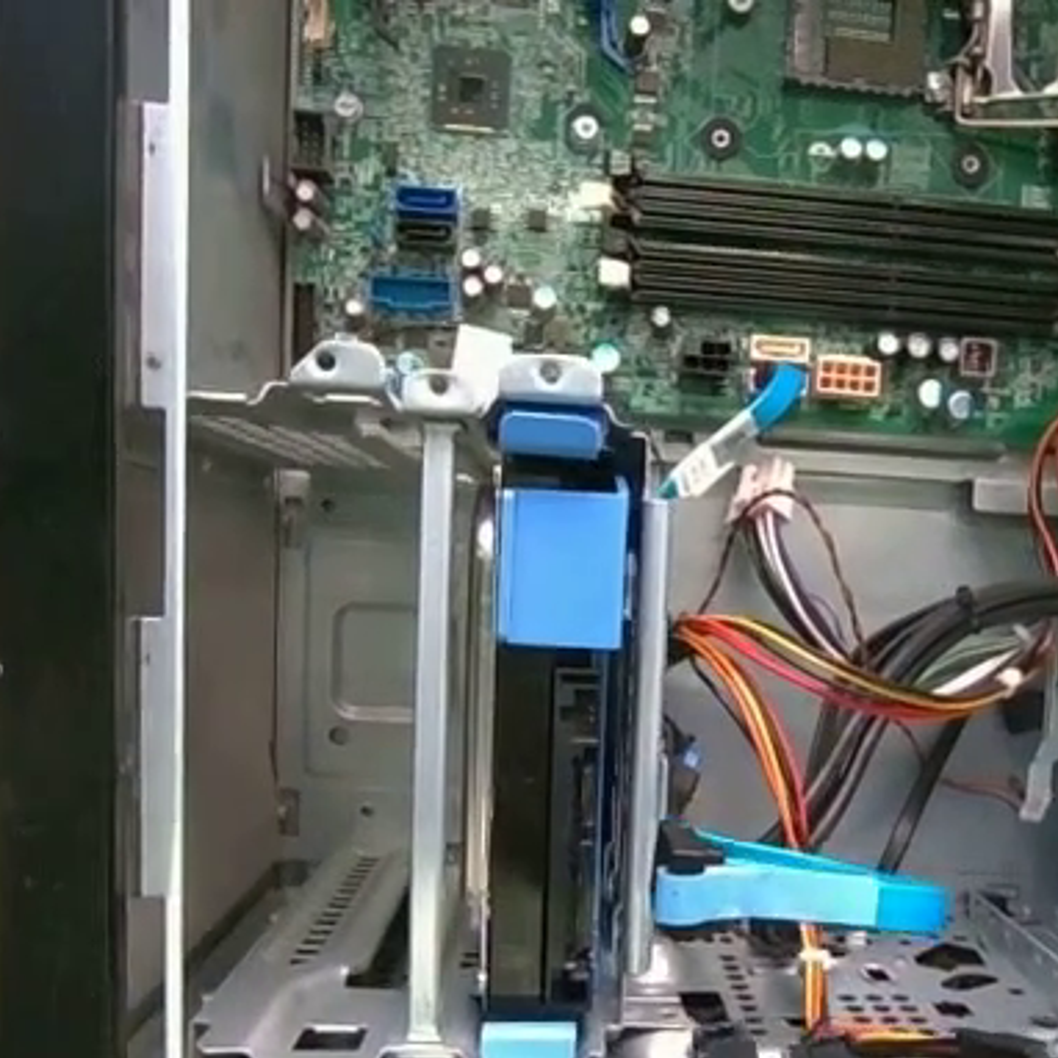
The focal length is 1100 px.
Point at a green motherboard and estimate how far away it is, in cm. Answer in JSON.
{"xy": [533, 123], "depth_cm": 31.3}
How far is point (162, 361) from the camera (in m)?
0.17
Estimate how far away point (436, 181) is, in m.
0.31
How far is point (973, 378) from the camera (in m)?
0.33
